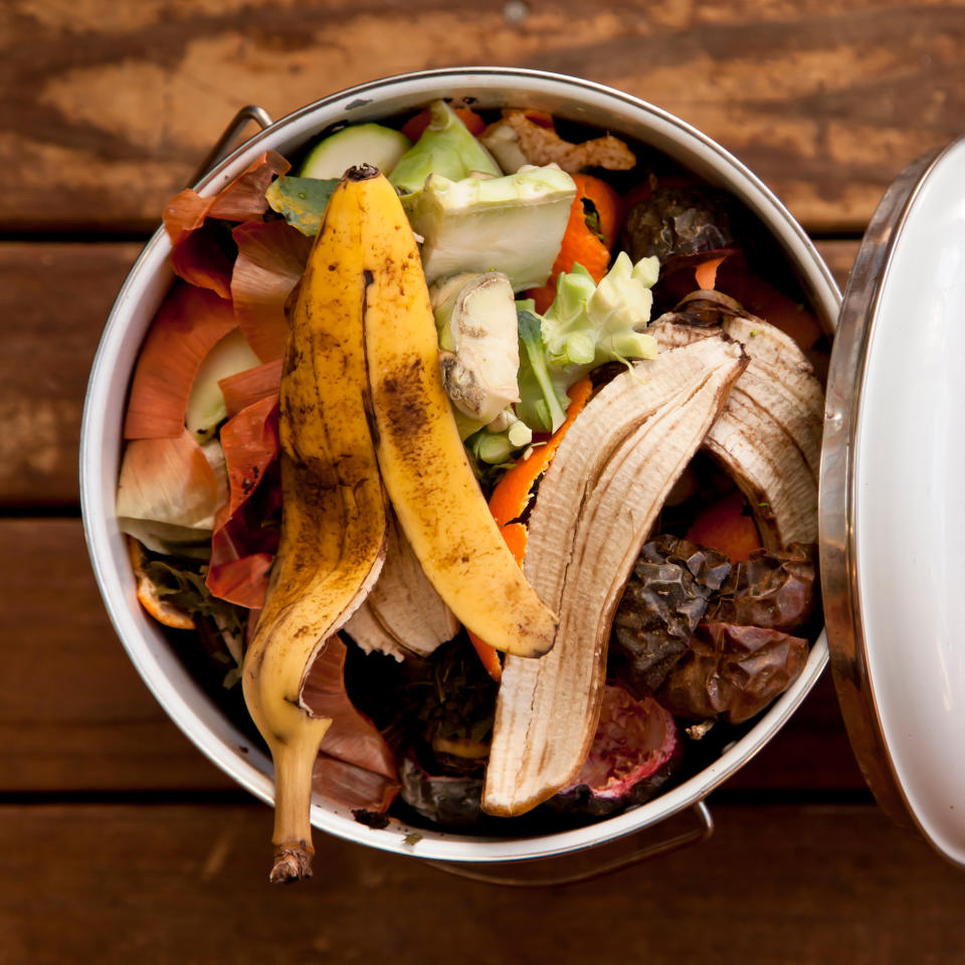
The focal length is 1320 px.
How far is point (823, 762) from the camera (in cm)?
44.5
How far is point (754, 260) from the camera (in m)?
0.383
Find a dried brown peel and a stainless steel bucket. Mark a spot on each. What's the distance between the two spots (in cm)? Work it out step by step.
Dried brown peel: pixel (596, 557), depth ~ 35.3 cm
Stainless steel bucket: pixel (129, 345), depth ~ 37.0 cm
Gap in the image plane ~ 14.2 cm
Depth gap = 37.0 - 35.3 = 1.7 cm
Total distance = sqrt(gap in the image plane**2 + depth gap**2) = sqrt(14.2**2 + 1.7**2) = 14.3 cm
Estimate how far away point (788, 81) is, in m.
0.436
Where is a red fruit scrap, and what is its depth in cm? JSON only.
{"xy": [626, 747], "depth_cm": 37.9}
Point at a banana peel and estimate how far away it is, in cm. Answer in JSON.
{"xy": [343, 476], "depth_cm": 34.3}
